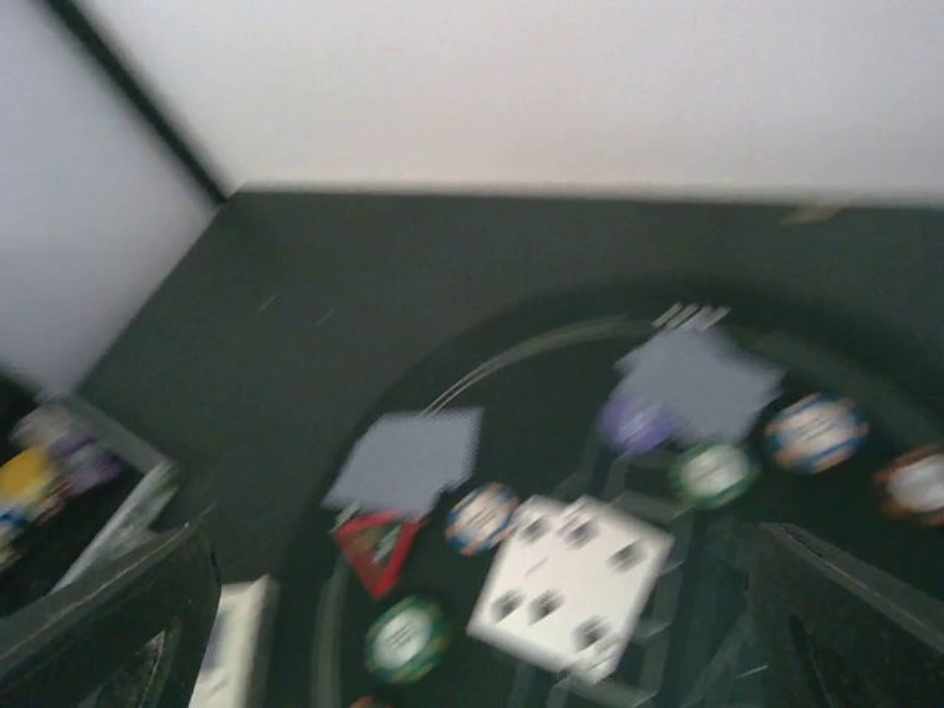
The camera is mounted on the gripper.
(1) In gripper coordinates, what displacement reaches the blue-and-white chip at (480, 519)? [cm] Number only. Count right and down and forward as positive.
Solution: [0.2, 19.4, 22.6]
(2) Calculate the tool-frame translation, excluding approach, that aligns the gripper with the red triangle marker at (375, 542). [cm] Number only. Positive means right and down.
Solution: [-6.9, 21.5]
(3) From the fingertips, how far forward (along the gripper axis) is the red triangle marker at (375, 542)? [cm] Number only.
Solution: 22.6
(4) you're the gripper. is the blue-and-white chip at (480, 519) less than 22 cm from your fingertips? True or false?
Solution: False
